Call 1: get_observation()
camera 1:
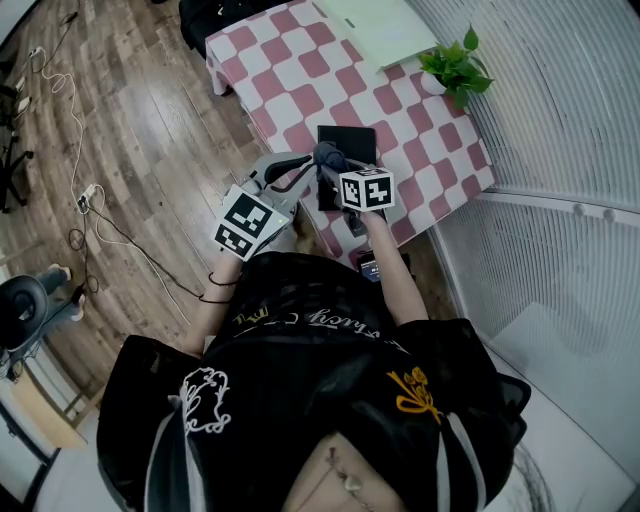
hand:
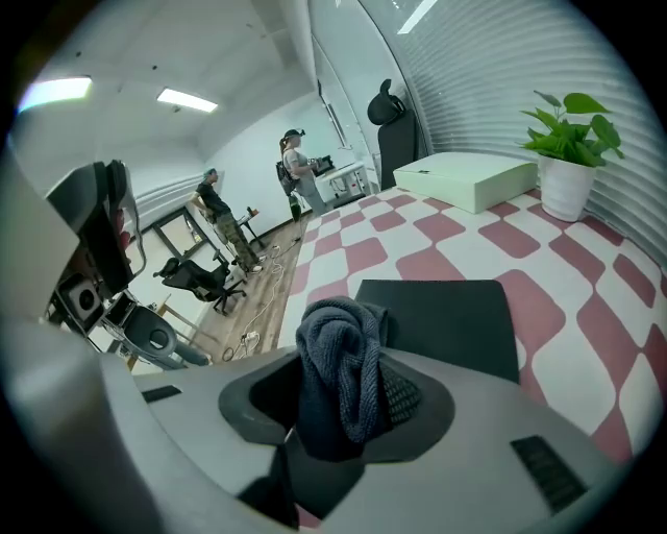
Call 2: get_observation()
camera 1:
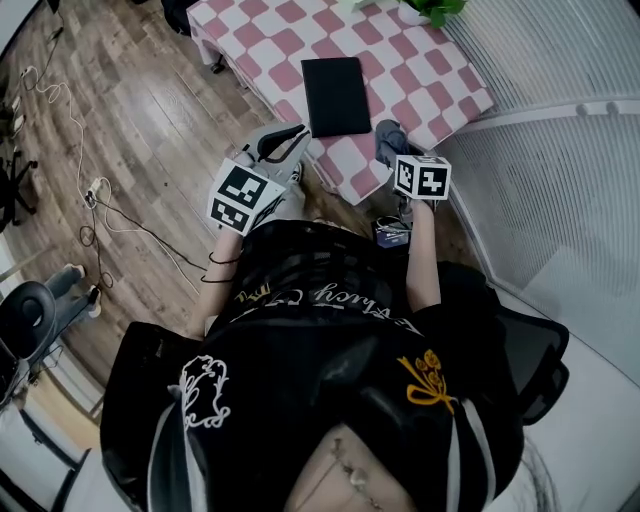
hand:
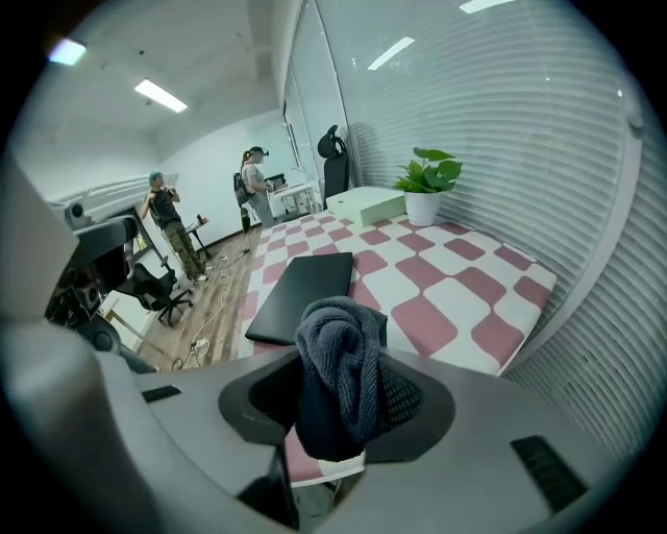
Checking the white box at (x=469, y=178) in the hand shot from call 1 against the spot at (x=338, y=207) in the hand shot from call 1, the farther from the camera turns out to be the spot at (x=338, y=207) in the hand shot from call 1.
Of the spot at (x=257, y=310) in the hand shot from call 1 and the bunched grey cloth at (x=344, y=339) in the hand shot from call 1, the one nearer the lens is the bunched grey cloth at (x=344, y=339) in the hand shot from call 1.
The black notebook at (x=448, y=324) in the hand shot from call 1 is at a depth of 109 mm.
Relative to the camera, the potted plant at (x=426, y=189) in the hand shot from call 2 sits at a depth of 336 mm.
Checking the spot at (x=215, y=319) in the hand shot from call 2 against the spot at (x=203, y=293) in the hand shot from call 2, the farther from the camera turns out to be the spot at (x=203, y=293) in the hand shot from call 2.
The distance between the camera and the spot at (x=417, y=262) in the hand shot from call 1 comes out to 195 mm.
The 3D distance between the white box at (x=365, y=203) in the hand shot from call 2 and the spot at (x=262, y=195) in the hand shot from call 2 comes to 1714 mm.
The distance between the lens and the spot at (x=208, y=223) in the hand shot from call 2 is 3105 mm.
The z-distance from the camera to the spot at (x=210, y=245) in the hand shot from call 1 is 3097 mm.
